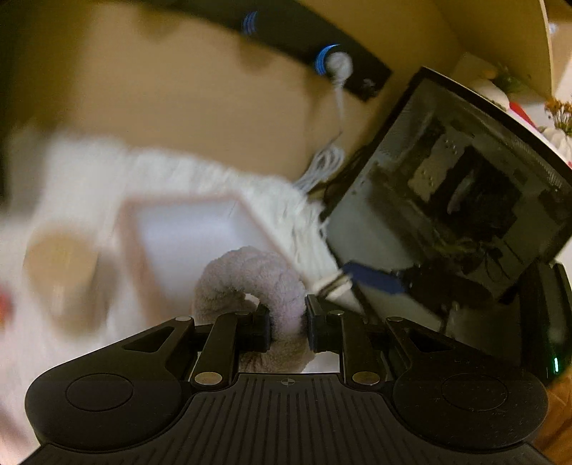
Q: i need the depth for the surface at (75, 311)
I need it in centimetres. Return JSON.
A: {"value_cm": 17.0}
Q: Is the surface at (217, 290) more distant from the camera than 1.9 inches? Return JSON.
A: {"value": true}
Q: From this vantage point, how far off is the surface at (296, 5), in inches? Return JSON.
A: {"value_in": 10.7}
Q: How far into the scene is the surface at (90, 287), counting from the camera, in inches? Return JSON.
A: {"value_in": 7.5}
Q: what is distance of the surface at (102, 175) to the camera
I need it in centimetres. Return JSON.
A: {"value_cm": 29.5}
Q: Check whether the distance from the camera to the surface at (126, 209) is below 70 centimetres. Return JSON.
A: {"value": true}
